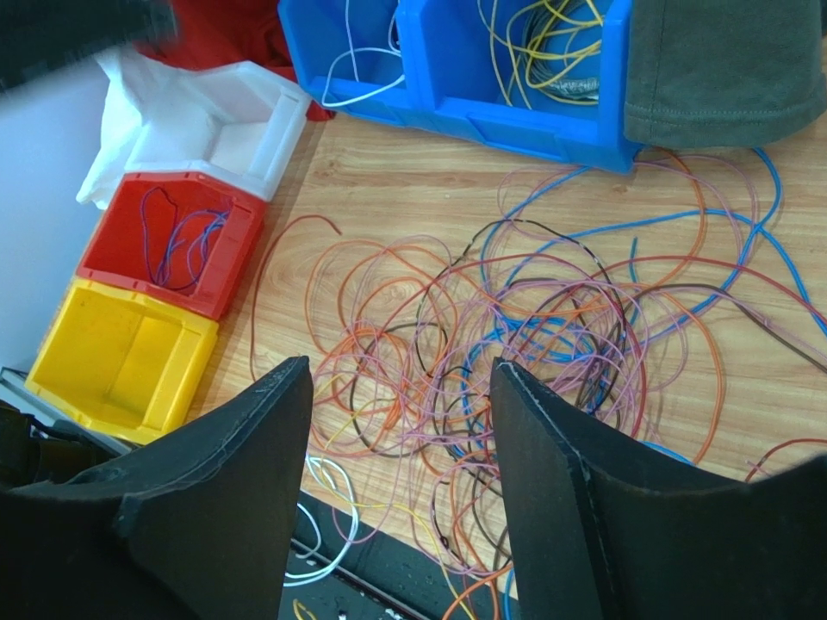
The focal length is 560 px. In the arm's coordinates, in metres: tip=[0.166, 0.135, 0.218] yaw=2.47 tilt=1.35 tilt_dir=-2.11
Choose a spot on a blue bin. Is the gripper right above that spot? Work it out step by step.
Blue bin: at (447, 100)
Spot straight below the gripper: (593, 472)
Gap right in the picture ≈ -0.051 m
Gap up in the picture ≈ 0.253 m
Picture right, in the arm's axes = (cos(yaw), sin(yaw)) = (cos(2.47), sin(2.47)) = (-0.783, 0.622)
Picture up, in the arm's axes = (-sin(yaw), cos(yaw)) = (-0.622, -0.783)
Move = gap right × picture right + gap up × picture up = -0.051 × (-0.783, 0.622) + 0.253 × (-0.622, -0.783) = (-0.117, -0.230) m
New position = tip + move = (0.166, 0.135) + (-0.117, -0.230) = (0.049, -0.095) m
Distance to move = √((-0.117)² + (-0.230)²) = 0.258 m
Lined up (within 0.02 m)? 0.258 ≥ 0.02, so no
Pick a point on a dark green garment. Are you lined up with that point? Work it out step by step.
Dark green garment: at (723, 78)
Spot straight below the gripper: (593, 472)
Gap right in the picture ≈ 0.105 m
Gap up in the picture ≈ 0.157 m
Picture right, in the arm's axes = (cos(yaw), sin(yaw)) = (cos(2.47), sin(2.47)) = (-0.783, 0.622)
Picture up, in the arm's axes = (-sin(yaw), cos(yaw)) = (-0.622, -0.783)
Move = gap right × picture right + gap up × picture up = 0.105 × (-0.783, 0.622) + 0.157 × (-0.622, -0.783) = (-0.180, -0.058) m
New position = tip + move = (0.166, 0.135) + (-0.180, -0.058) = (-0.014, 0.077) m
Distance to move = √((-0.180)² + (-0.058)²) = 0.189 m
Lined up (within 0.02 m)? 0.189 ≥ 0.02, so no
